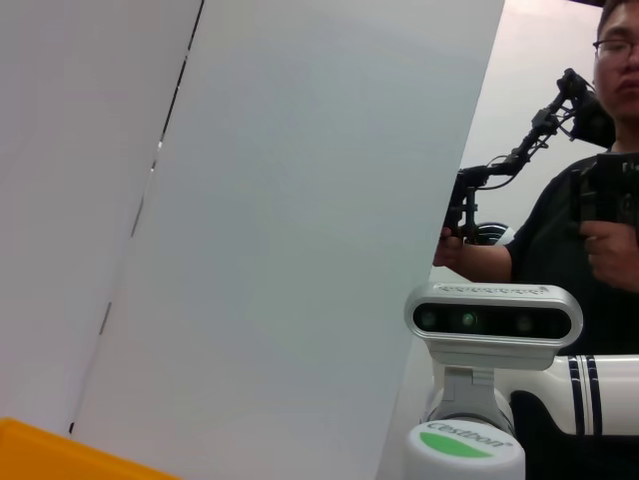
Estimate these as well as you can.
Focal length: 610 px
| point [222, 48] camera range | 811 millimeters |
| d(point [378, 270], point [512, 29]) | 2177 millimeters |
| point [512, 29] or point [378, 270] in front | Point [378, 270] |
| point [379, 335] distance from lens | 789 millimeters |
